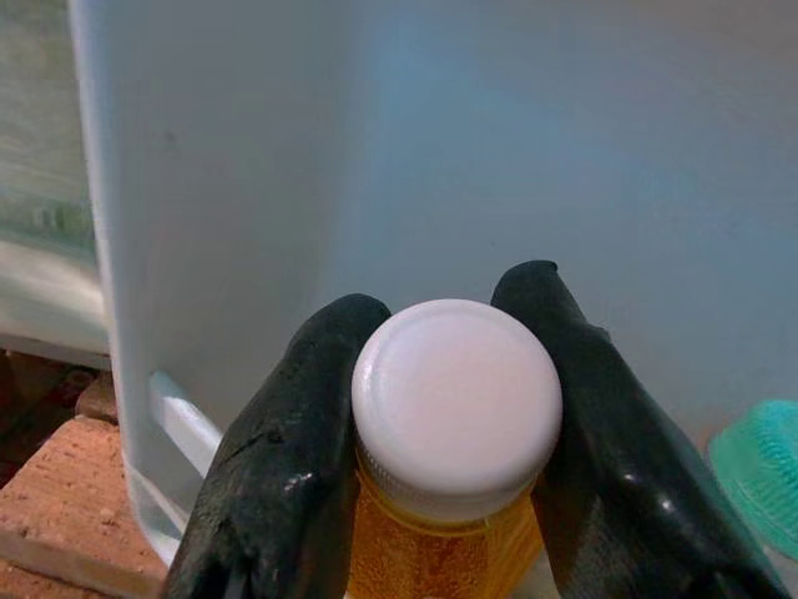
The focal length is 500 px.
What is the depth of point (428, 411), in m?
0.064
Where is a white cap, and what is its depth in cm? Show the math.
Position in the image: (458, 402)
Opposite edges: (438, 301), (478, 518)
Size in pixels = √((478 − 438)² + (518 − 301)²) = 221 px
Real size ≈ 3.0 cm
Distance = focal length × real size / size in pixels = 500 × 3.0 / 221 = 6.8 cm
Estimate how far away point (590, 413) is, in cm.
6.1
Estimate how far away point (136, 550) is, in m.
0.324
